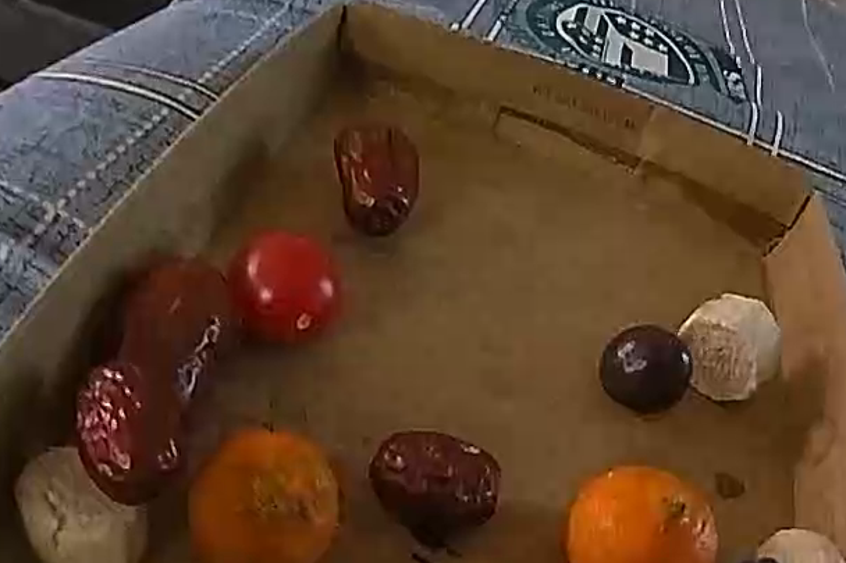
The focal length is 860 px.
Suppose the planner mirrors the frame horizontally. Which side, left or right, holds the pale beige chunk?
right
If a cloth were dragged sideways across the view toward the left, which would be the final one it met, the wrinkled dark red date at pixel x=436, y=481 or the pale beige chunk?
the pale beige chunk
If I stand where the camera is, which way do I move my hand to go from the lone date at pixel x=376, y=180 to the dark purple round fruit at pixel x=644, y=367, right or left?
right
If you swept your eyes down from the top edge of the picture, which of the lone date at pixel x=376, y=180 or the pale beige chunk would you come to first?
the lone date
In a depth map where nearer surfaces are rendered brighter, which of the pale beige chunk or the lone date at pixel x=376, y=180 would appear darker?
the lone date
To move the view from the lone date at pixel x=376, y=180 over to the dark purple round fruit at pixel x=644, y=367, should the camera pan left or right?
right
